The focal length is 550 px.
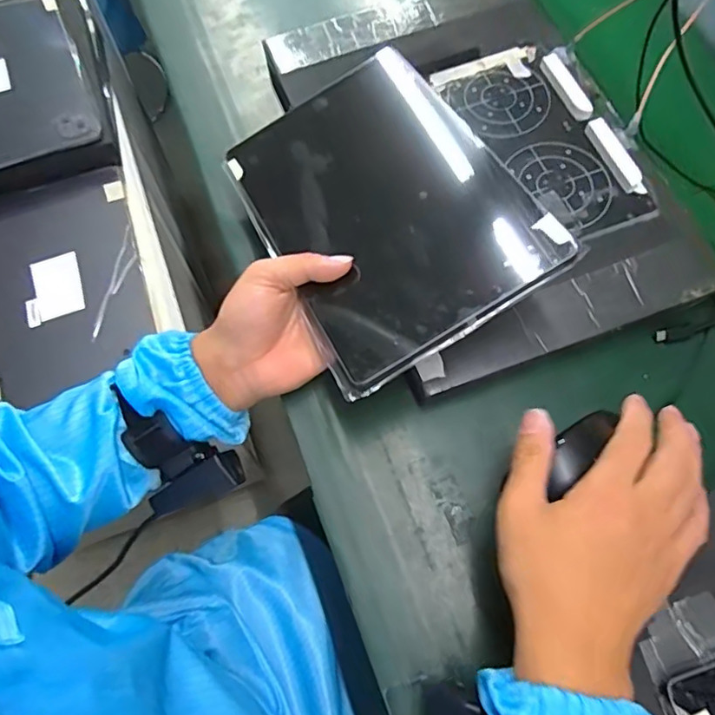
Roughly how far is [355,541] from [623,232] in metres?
0.316

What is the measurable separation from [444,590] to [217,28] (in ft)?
1.867

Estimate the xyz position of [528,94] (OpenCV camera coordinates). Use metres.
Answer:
(0.150, -0.230, 0.493)

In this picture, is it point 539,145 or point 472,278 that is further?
point 539,145

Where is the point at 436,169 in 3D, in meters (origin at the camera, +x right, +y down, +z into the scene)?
(0.056, -0.132, 0.395)

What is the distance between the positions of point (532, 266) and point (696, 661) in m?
0.261

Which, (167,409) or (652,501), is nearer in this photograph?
(652,501)

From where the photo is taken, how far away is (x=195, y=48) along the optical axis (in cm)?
57.0

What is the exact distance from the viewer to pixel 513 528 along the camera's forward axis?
30.9 centimetres

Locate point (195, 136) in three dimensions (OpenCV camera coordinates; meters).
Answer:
(-0.151, -0.206, 0.536)

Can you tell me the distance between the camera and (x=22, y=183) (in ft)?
1.976

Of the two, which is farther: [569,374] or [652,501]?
[569,374]

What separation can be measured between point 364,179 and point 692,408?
299 mm

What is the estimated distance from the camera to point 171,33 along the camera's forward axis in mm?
577

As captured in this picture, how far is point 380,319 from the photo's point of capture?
1.198 feet

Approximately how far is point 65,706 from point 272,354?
0.755 feet

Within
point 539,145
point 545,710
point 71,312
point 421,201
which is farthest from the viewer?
point 71,312

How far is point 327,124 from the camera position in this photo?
446 millimetres

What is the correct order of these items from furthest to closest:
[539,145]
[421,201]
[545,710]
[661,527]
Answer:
[539,145], [421,201], [661,527], [545,710]

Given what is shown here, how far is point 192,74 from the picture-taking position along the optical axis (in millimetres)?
563

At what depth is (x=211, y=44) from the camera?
57.2cm

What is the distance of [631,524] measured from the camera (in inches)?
11.81

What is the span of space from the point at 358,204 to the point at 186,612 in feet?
1.252
